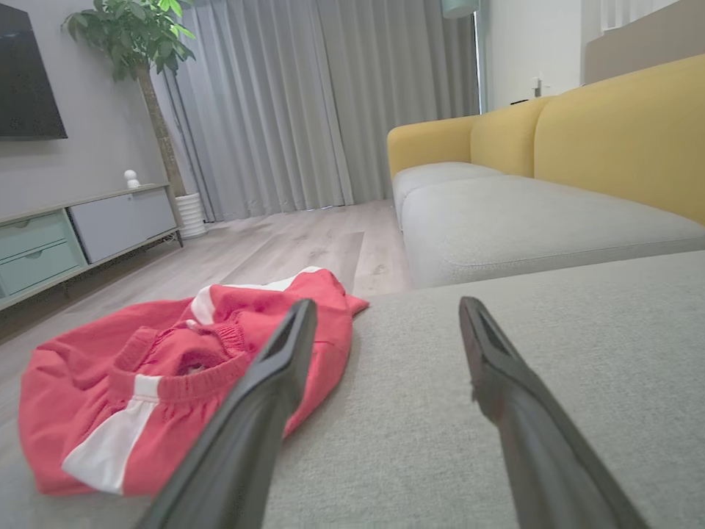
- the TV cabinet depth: 1.73 m
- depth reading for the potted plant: 2.75 m
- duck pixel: duck not found
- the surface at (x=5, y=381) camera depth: 1.27 m
